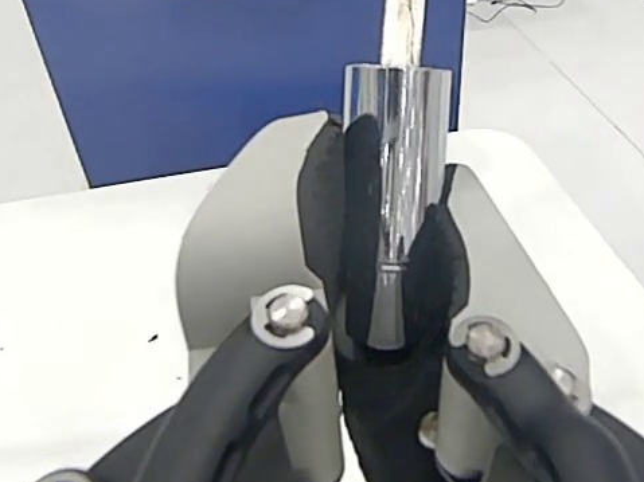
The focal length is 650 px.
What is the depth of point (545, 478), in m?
0.075
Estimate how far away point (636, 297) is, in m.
0.475
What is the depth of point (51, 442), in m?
0.350
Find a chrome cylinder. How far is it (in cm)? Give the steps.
Position in the image: (406, 102)
Endpoints: (391, 348), (399, 68)
Size in the image = sqrt((399 - 391)**2 + (348 - 68)**2) = 280 px
True size ~ 5.0 cm
Distance = focal length * true size / size in the image = 650 * 5.0 / 280 = 11.6 cm
